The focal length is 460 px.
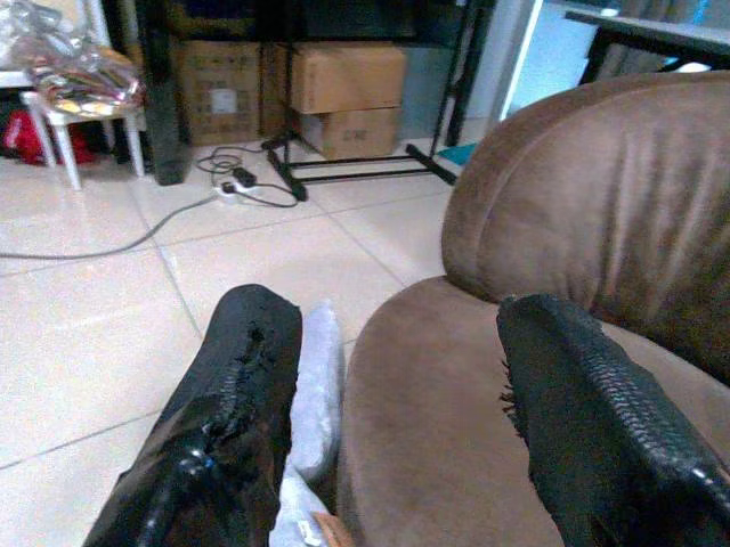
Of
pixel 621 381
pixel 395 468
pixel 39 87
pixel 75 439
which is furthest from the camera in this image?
pixel 39 87

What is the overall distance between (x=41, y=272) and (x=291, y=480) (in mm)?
1044

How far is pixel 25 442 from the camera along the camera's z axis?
79.7 cm

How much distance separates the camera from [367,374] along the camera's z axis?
53.2 cm

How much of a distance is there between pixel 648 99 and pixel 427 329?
0.412 metres

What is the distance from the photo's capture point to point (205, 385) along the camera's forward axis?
0.203ft

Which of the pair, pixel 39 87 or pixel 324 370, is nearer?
pixel 324 370

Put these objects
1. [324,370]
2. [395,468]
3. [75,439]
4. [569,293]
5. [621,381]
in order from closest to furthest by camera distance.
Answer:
[621,381], [395,468], [324,370], [569,293], [75,439]

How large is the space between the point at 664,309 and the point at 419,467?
1.415 feet

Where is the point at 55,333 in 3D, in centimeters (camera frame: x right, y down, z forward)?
(-68.0, 13.7, 100.0)

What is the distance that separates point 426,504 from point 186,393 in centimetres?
39.1

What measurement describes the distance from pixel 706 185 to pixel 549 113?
21.4 cm

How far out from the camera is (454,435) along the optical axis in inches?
17.55

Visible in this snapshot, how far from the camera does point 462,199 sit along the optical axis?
63.2 cm

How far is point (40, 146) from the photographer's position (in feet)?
5.095

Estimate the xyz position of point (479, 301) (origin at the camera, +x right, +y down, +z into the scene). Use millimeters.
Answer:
(158, 44, 654)

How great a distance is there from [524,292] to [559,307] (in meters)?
0.587

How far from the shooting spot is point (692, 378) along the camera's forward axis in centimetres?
58.9

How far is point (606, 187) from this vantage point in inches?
23.55

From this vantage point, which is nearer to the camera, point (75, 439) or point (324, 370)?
point (324, 370)

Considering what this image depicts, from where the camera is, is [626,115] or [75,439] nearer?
[626,115]

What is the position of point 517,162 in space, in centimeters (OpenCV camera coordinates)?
(19.2, -13.8, 59.3)

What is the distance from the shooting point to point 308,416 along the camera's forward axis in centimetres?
50.1
